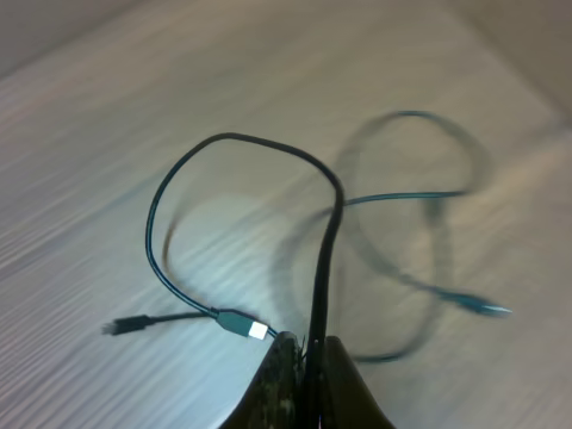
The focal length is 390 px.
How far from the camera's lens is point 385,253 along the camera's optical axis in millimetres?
355

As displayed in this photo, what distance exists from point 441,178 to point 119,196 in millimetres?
309

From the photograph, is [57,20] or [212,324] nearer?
[212,324]

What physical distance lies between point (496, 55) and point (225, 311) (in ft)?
1.320

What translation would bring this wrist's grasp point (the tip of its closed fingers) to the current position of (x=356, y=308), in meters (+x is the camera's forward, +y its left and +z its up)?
(0.247, -0.056, -0.049)

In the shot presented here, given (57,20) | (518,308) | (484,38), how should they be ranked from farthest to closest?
(484,38)
(57,20)
(518,308)

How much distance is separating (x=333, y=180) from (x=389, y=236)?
0.249ft

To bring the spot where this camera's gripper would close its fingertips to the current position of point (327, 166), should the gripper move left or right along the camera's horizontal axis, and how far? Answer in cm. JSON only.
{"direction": "right", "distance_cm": 3.3}

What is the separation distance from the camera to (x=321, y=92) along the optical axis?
40.1 cm

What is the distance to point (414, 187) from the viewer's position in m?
0.374

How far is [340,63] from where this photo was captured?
41.1cm

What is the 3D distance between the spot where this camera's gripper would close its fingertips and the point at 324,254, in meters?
0.261

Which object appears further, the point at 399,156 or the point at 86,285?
the point at 399,156

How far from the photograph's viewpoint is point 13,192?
14.40 inches

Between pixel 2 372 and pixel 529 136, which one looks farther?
pixel 529 136

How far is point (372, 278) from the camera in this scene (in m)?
0.349

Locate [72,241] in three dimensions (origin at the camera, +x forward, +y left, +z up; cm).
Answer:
(35.5, 18.7, -2.4)

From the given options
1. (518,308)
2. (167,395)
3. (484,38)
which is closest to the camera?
(167,395)

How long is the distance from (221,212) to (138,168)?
8.9 centimetres

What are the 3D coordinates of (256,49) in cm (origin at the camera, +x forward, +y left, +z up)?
(41.4, 3.0, 17.6)

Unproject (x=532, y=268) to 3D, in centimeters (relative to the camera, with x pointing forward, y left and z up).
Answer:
(35.3, -23.8, -5.3)

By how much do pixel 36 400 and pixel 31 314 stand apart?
0.068m

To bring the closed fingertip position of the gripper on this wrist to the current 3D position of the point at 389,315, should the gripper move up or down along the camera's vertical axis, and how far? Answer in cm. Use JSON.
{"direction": "down", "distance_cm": 5.6}

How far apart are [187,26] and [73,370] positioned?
1.135 ft

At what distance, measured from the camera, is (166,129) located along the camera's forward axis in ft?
1.266

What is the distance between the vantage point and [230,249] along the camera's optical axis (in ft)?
1.163

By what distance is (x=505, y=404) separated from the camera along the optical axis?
0.321 metres
